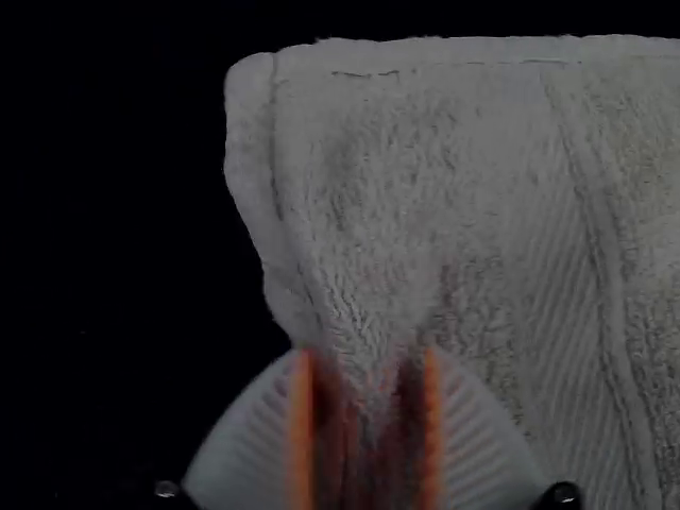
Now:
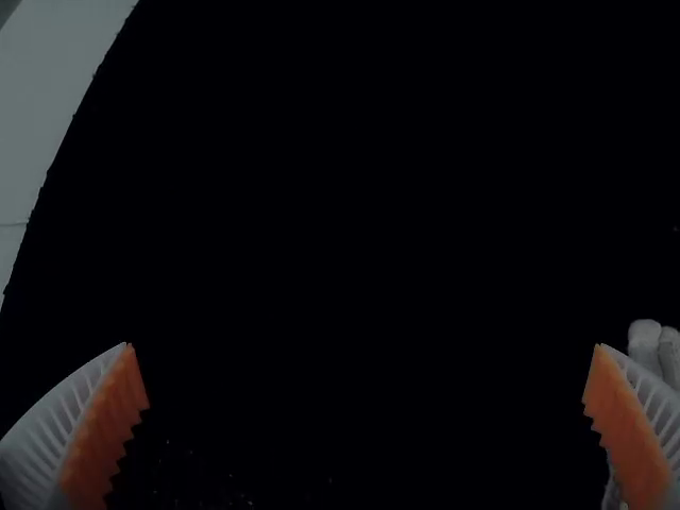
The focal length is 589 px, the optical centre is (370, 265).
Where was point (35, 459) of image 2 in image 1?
on the gripper
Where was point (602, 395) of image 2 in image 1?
on the gripper
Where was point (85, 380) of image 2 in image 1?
on the gripper
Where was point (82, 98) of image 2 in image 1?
out of view
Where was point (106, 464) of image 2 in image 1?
on the gripper
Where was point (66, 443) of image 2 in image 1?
on the gripper
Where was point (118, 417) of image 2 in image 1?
on the gripper
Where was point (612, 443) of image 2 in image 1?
on the gripper
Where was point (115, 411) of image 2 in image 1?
on the gripper
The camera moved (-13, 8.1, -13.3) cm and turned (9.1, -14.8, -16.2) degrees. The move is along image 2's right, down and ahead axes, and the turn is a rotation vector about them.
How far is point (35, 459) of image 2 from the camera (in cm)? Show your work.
Same point in image 1: it moves with the camera, so can't triangulate
Depth by eye ≈ 7.0 cm
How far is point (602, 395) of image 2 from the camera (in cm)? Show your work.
Same point in image 1: it moves with the camera, so can't triangulate
Depth by eye ≈ 10.0 cm
